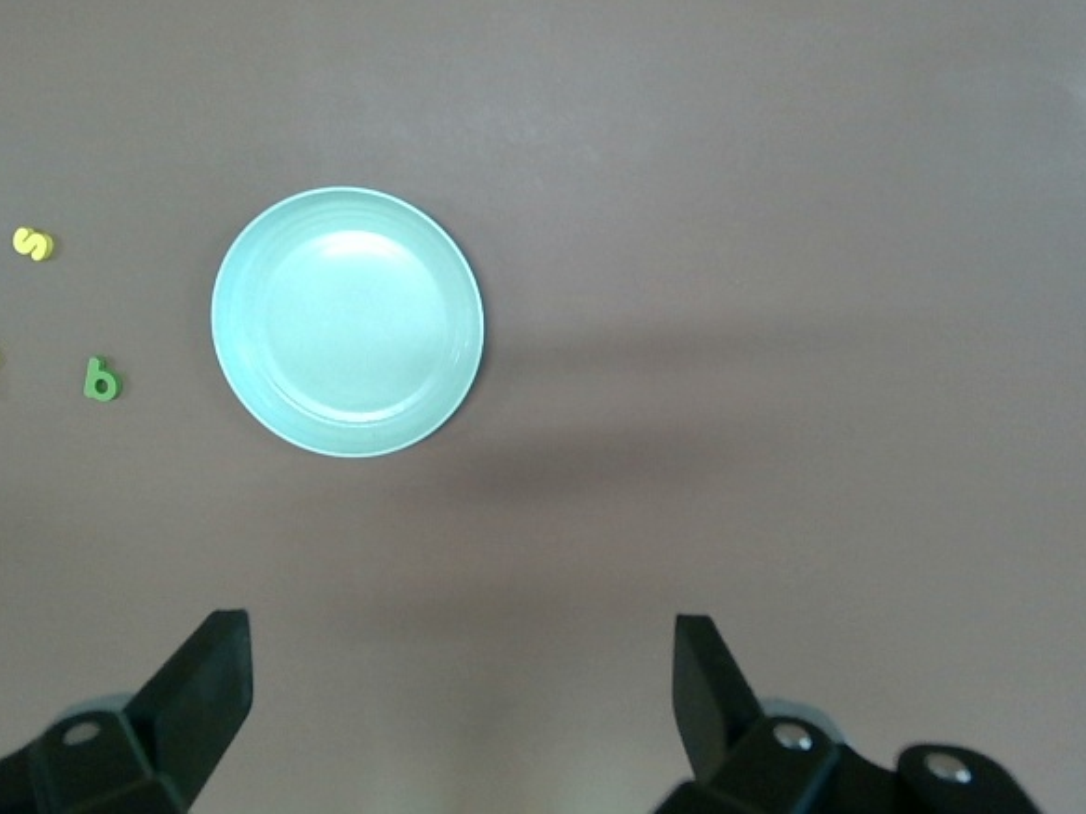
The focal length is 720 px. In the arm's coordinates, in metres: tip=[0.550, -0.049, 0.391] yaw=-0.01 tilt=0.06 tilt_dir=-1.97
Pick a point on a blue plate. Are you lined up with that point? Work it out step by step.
Blue plate: pixel (346, 301)
Going straight down, the gripper lands at: (510, 361)
Offset right in the picture ~ -0.122 m
Offset up in the picture ~ 0.047 m
Picture right, in the arm's axes = (cos(yaw), sin(yaw)) = (cos(-0.01), sin(-0.01)) = (1.000, -0.010)
Picture up, in the arm's axes = (-sin(yaw), cos(yaw)) = (0.010, 1.000)
Move = offset right * picture right + offset up * picture up = -0.122 * (1.000, -0.010) + 0.047 * (0.010, 1.000) = (-0.122, 0.048) m
New position = tip + move = (0.550, -0.049) + (-0.122, 0.048) = (0.428, -0.001) m
Length of the move = sqrt((-0.122)**2 + 0.048**2) = 0.131 m
Lined up (within 0.02 m)? 0.131 >= 0.02, so no
